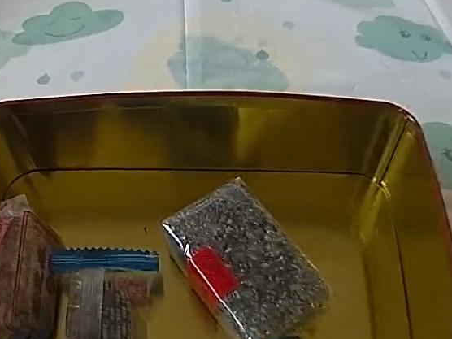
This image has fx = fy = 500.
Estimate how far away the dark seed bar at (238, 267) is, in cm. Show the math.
True size ~ 3.7 cm
Opposite edges: (201, 295), (286, 234)
Size in pixels = sqrt((286 - 201)**2 + (295 - 234)**2) = 105 px
Depth = focal length * true size / size in pixels = 500 * 3.7 / 105 = 17.6 cm
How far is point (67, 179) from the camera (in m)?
0.227
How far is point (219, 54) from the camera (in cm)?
26.8
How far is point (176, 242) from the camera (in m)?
0.180
